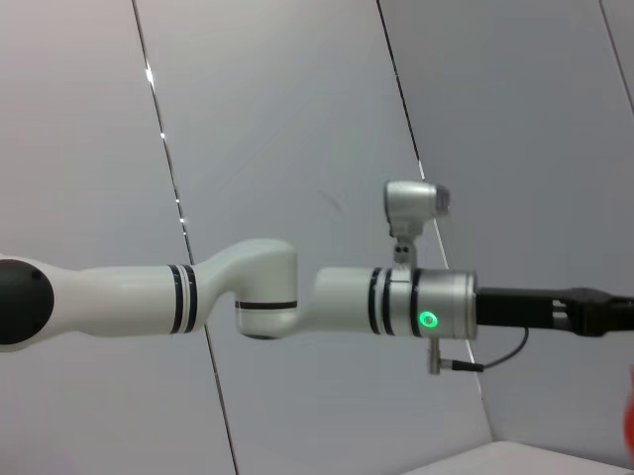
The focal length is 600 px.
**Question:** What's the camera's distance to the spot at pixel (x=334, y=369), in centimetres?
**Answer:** around 91.5cm

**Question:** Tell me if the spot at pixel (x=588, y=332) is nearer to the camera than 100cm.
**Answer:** yep

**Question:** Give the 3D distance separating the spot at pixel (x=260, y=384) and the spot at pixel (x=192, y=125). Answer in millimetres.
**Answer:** around 405mm

